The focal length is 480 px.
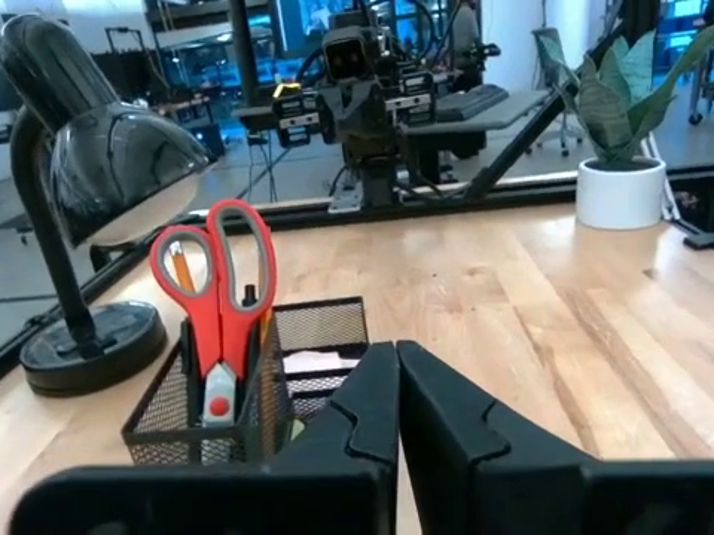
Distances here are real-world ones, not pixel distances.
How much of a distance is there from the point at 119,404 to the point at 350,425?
1.256 feet

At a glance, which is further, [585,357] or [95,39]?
[95,39]

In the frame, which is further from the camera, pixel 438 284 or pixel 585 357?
pixel 438 284

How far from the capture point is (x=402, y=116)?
1.790ft

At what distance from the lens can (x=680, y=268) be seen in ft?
1.60

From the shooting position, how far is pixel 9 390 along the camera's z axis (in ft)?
1.39

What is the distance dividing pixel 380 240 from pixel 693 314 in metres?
0.37

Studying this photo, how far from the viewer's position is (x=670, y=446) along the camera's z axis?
0.932 feet

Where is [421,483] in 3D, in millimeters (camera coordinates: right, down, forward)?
(11, 38, 84)

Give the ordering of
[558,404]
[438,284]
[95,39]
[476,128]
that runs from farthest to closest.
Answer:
[95,39], [476,128], [438,284], [558,404]

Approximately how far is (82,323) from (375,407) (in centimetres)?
47.2

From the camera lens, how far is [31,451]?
0.34m

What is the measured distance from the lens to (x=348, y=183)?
84.2 centimetres

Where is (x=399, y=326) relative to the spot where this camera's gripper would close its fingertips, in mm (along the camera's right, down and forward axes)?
(32, 35, 342)

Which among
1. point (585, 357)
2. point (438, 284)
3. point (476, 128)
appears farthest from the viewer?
point (476, 128)

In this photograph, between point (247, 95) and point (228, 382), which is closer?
point (228, 382)

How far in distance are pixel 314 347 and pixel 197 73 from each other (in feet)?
15.48

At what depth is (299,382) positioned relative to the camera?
37.4 centimetres

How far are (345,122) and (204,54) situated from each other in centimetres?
459.2

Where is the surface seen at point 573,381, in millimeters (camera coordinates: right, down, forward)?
(156, 82, 348)

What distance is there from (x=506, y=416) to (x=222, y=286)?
0.22m

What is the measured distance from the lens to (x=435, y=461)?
7.5cm

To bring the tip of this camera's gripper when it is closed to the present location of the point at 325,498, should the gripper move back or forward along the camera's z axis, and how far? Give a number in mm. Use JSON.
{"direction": "back", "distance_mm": 75}

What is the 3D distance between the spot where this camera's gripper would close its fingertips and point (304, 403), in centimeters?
25.8

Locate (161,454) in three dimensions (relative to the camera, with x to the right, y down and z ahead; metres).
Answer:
(-0.094, 0.089, 0.226)

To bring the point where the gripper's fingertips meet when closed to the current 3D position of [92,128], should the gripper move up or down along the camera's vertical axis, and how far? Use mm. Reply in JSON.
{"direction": "up", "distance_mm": 118}

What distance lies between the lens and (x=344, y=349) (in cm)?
41.3
